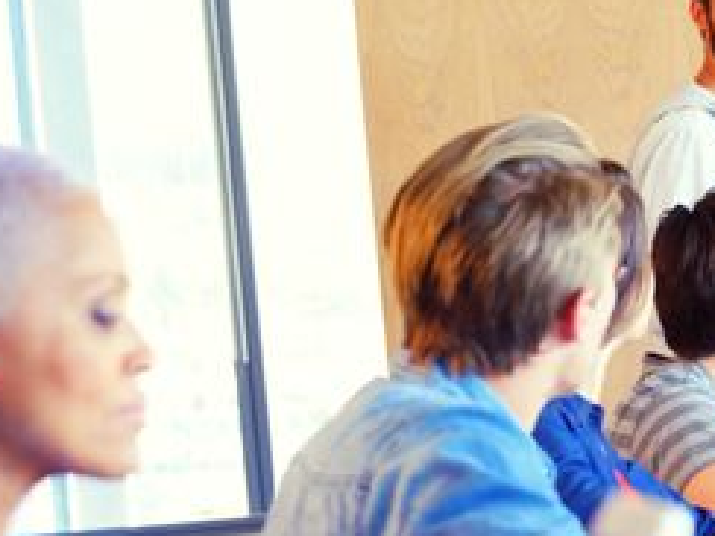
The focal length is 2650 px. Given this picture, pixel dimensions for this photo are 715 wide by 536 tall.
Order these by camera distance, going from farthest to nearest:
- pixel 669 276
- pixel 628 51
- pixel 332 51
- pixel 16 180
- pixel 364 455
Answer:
1. pixel 332 51
2. pixel 628 51
3. pixel 669 276
4. pixel 364 455
5. pixel 16 180

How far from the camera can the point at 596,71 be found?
5607 mm

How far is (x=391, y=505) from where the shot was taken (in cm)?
213

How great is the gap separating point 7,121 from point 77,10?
1.42 feet

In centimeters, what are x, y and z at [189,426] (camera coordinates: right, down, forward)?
(-54, 51, 847)

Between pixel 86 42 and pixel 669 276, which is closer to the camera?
pixel 669 276

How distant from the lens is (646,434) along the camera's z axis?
3664 mm

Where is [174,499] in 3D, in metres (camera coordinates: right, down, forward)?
(-0.59, 0.75, 8.55)

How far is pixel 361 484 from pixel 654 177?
2535 millimetres

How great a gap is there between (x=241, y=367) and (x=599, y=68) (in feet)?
9.82

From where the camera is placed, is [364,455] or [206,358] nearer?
[364,455]

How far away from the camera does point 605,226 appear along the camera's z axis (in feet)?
7.79

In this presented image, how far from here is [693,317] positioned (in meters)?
3.67

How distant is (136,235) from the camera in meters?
8.47

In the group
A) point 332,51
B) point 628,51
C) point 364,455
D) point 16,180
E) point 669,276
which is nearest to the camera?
point 16,180

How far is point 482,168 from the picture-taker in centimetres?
233

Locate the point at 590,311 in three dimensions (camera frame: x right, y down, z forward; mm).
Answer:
(210, 40, 2383)

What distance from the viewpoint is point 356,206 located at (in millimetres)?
8266

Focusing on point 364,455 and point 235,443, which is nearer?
point 364,455

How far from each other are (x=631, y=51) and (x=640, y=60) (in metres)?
0.03

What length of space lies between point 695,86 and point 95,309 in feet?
10.4

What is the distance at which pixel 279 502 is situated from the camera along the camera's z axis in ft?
7.47

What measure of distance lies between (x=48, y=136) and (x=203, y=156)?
1.85 ft
